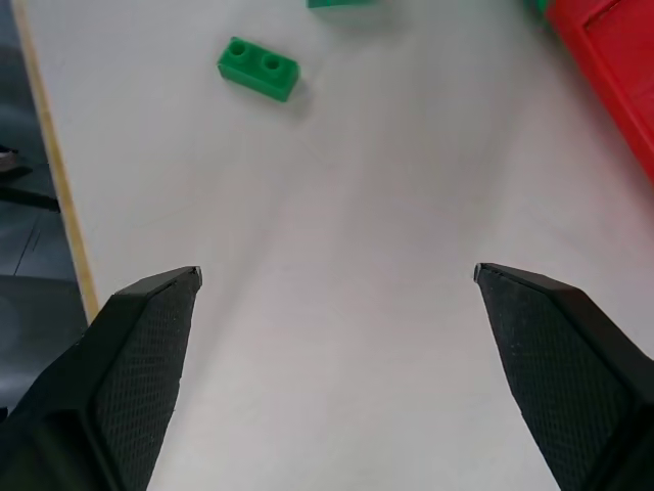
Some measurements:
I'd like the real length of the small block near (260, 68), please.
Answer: 1.3 inches
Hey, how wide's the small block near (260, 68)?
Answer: 0.7 inches
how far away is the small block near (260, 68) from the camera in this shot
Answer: 6.9 inches
